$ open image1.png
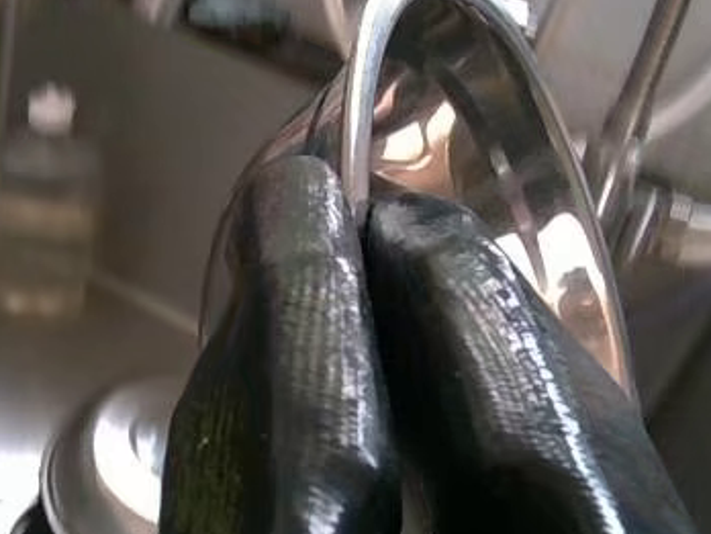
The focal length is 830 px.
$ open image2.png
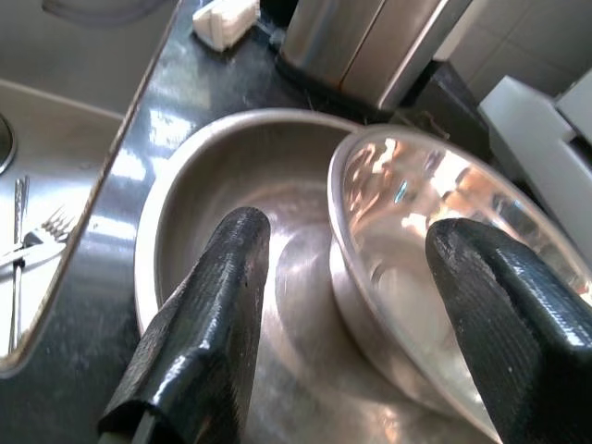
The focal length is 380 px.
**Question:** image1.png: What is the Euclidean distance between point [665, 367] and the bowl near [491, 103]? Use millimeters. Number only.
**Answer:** 354

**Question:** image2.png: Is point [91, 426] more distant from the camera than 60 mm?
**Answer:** yes

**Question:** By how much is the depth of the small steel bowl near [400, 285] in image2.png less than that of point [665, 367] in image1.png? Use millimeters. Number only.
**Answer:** 311

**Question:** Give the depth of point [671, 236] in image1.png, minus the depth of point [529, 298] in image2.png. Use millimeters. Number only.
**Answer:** 308

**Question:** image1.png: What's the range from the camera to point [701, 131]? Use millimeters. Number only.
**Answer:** 483

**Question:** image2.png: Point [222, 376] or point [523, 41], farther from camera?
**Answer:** point [523, 41]

